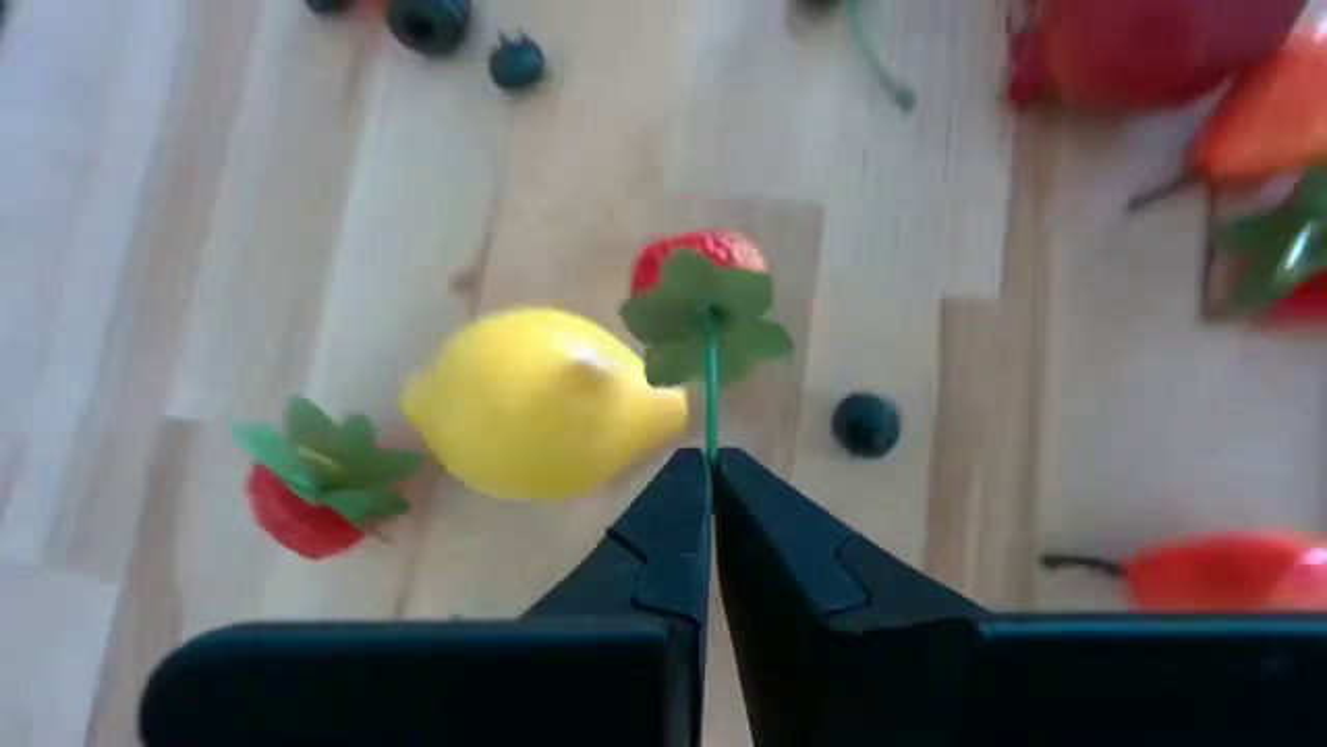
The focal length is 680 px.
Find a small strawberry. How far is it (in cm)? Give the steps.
Position in the image: (324, 476)
Edges: (295, 399), (363, 537)
Size in the image = √((363 − 295)² + (537 − 399)²) = 154 px
Physical size ≈ 3.6 cm
Depth = focal length × physical size / size in the image = 680 × 3.6 / 154 = 15.9 cm
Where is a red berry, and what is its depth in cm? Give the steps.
Position in the image: (301, 526)
Edges: (247, 489), (345, 551)
Size in the image = √((345 − 247)² + (551 − 489)²) = 116 px
Physical size ≈ 2.6 cm
Depth = focal length × physical size / size in the image = 680 × 2.6 / 116 = 15.2 cm
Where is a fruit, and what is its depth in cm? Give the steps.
Position in the image: (531, 405)
Edges: (460, 331), (611, 474)
Size in the image = √((611 − 460)² + (474 − 331)²) = 208 px
Physical size ≈ 4.5 cm
Depth = focal length × physical size / size in the image = 680 × 4.5 / 208 = 14.7 cm
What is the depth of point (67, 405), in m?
0.198
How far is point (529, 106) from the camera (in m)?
0.188
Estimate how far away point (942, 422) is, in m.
0.160
